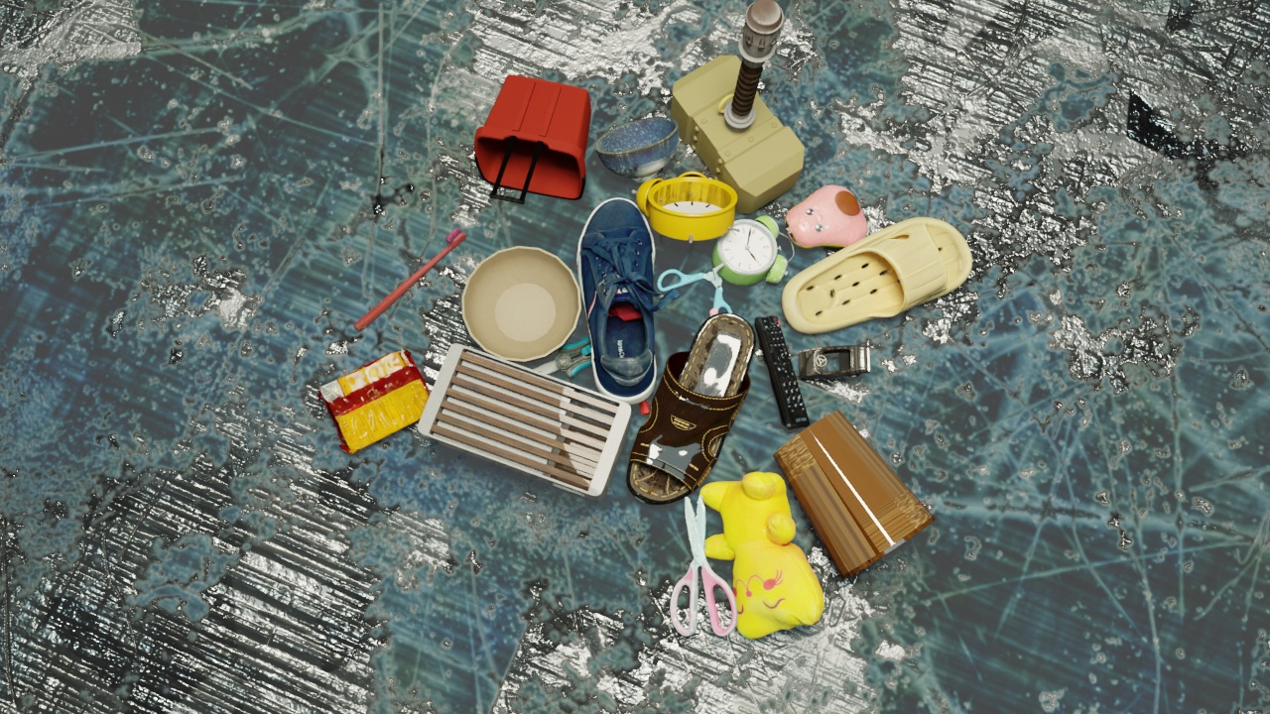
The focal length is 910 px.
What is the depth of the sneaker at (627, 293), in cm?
113.3
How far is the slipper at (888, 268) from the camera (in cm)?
116.6
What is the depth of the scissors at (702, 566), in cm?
111.4
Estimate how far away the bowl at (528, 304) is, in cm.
118.0
